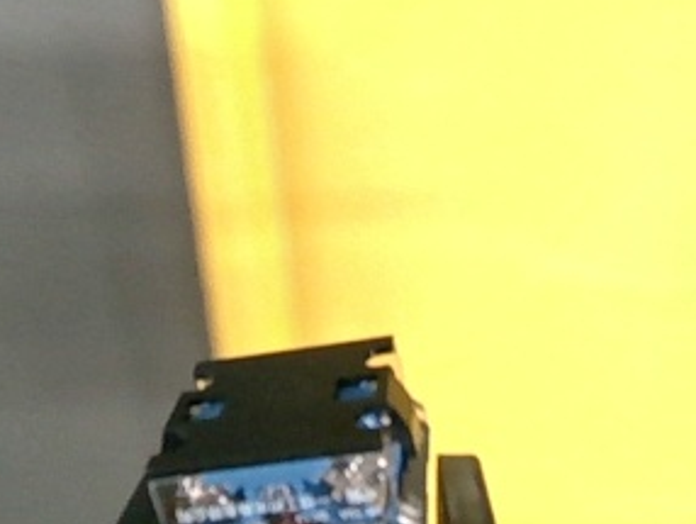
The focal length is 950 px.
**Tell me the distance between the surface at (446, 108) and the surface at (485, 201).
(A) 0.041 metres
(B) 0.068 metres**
(A) 0.041 metres

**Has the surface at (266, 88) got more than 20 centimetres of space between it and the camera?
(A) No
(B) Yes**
(B) Yes

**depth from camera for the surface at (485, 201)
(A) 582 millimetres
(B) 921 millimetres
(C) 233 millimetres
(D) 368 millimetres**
(D) 368 millimetres

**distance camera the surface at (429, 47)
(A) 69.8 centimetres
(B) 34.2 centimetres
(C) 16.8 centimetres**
(B) 34.2 centimetres

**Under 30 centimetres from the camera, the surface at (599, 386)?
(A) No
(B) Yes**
(A) No

